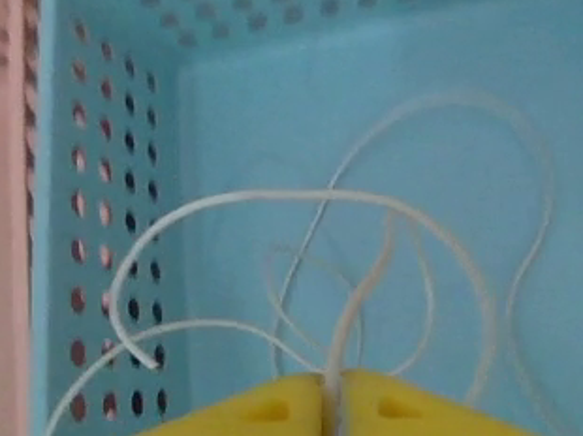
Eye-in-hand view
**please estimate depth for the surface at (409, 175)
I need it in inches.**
11

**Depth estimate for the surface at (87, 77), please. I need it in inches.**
10

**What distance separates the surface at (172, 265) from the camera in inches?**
11

